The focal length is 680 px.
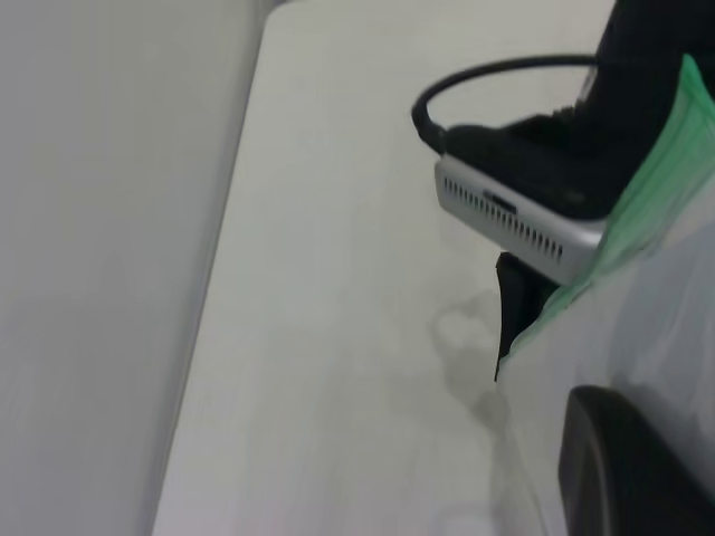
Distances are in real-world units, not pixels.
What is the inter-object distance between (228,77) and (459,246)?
29.1 centimetres

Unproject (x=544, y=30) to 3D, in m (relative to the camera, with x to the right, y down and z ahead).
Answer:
(0.163, -0.224, 0.629)

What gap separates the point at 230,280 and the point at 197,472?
15.6 cm

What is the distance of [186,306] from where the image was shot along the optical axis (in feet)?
1.761

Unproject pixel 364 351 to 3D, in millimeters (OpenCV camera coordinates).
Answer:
(0, 53, 478)

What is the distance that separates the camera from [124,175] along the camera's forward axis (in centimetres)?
49.6

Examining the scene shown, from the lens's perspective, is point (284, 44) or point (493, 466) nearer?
point (493, 466)

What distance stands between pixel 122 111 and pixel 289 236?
155 mm

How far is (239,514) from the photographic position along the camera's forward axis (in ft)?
1.412

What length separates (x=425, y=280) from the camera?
0.500 meters

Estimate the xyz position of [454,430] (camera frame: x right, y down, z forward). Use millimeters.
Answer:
(56, 97, 430)

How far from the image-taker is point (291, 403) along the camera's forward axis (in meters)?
0.468

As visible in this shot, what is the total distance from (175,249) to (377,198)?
0.166 metres

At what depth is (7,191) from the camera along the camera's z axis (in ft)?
1.308

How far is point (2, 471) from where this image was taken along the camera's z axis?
0.389m

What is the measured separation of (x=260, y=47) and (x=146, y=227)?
0.926ft

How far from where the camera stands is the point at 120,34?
497mm

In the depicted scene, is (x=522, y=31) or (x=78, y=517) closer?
(x=78, y=517)

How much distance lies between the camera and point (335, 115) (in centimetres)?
62.9

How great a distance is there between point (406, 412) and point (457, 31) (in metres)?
0.392
